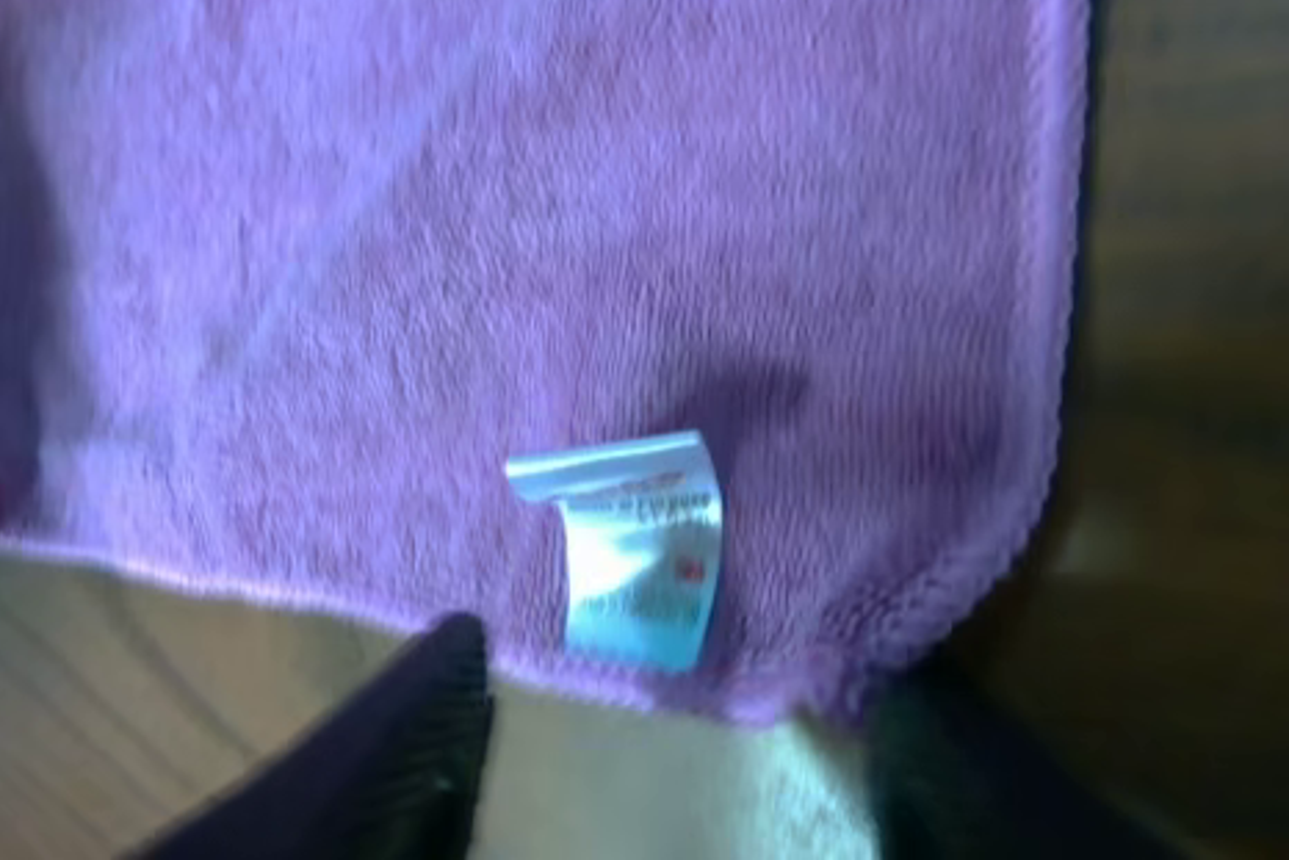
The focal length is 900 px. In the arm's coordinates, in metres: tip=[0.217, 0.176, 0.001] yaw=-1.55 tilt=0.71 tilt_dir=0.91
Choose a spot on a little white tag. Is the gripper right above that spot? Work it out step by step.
Little white tag: at (634, 490)
Spot straight below the gripper: (719, 664)
Offset right in the picture ≈ -0.010 m
Offset up in the picture ≈ 0.019 m
Picture right, in the arm's axes = (cos(yaw), sin(yaw)) = (cos(-1.55), sin(-1.55)) = (0.021, -1.000)
Picture up, in the arm's axes = (-sin(yaw), cos(yaw)) = (1.000, 0.021)
Move = offset right × picture right + offset up × picture up = -0.010 × (0.021, -1.000) + 0.019 × (1.000, 0.021) = (0.019, 0.010) m
New position = tip + move = (0.217, 0.176) + (0.019, 0.010) = (0.236, 0.186) m
Length of the move = √(0.019² + 0.010²) = 0.021 m
Lined up (within 0.02 m)? 0.021 ≥ 0.02, so no
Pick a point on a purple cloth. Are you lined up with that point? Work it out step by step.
Purple cloth: at (419, 170)
Spot straight below the gripper: (719, 664)
Offset right in the picture ≈ -0.049 m
Offset up in the picture ≈ 0.062 m
Picture right, in the arm's axes = (cos(yaw), sin(yaw)) = (cos(-1.55), sin(-1.55)) = (0.021, -1.000)
Picture up, in the arm's axes = (-sin(yaw), cos(yaw)) = (1.000, 0.021)
Move = offset right × picture right + offset up × picture up = -0.049 × (0.021, -1.000) + 0.062 × (1.000, 0.021) = (0.061, 0.050) m
New position = tip + move = (0.217, 0.176) + (0.061, 0.050) = (0.278, 0.226) m
Length of the move = √(0.061² + 0.050²) = 0.079 m
Lined up (within 0.02 m)? 0.079 ≥ 0.02, so no
